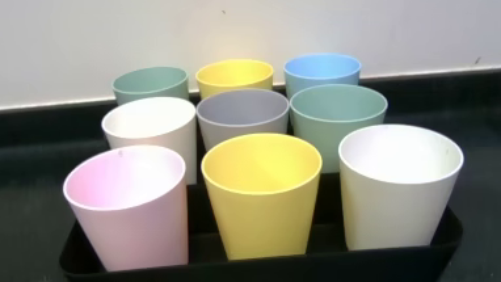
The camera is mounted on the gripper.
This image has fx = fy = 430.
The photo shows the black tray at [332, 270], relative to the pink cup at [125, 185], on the right.
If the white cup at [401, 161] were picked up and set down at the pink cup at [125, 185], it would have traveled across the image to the left.
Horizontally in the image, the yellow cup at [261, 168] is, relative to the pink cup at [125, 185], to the right.
